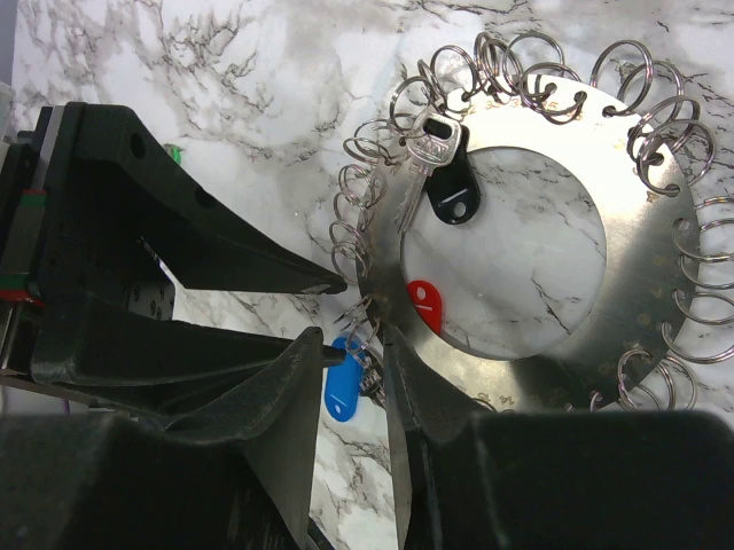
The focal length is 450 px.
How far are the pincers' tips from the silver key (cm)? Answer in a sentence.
The silver key is located 9 cm from the end effector's fingertips.
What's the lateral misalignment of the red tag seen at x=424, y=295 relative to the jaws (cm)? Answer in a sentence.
The off-center distance of the red tag seen at x=424, y=295 from the gripper centerline is 3 cm right.
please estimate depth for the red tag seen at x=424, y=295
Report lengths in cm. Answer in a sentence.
The range from the camera to the red tag seen at x=424, y=295 is 21 cm.
